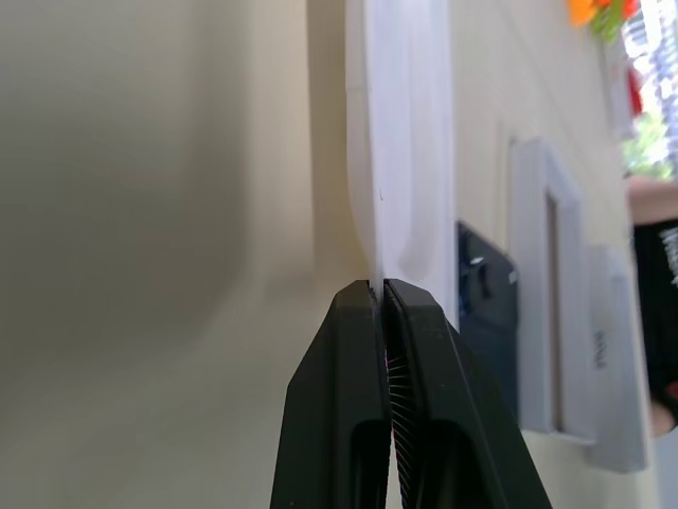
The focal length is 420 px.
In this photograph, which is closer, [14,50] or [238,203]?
[14,50]

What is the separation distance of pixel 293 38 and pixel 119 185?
7.2 cm

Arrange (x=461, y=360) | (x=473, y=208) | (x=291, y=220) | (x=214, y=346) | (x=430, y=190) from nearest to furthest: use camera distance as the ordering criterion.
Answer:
(x=461, y=360) → (x=214, y=346) → (x=291, y=220) → (x=430, y=190) → (x=473, y=208)

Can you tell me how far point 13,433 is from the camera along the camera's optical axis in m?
0.068

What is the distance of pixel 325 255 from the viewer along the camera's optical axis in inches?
4.89

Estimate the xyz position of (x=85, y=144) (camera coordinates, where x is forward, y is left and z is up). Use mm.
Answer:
(79, 49, 22)

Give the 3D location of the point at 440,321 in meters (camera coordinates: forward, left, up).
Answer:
(0.075, -0.018, -0.012)

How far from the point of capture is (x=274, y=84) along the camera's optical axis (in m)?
0.116

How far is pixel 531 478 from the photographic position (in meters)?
0.055

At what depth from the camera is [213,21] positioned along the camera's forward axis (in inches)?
4.05

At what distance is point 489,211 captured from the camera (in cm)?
22.5

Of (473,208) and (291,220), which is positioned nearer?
(291,220)

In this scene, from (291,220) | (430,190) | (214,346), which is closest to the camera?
(214,346)

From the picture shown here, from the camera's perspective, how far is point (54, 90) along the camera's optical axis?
0.249 ft

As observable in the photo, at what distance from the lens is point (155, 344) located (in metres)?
0.084

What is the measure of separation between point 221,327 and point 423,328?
0.048 meters

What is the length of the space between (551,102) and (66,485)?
388 mm

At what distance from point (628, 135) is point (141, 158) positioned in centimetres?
67.9

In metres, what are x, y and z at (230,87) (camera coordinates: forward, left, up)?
(0.105, 0.028, 0.043)

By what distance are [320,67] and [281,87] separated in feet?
0.066

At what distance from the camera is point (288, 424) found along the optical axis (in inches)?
2.41

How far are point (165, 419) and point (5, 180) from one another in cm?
5.3

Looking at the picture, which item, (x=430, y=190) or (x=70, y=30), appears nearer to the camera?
(x=70, y=30)
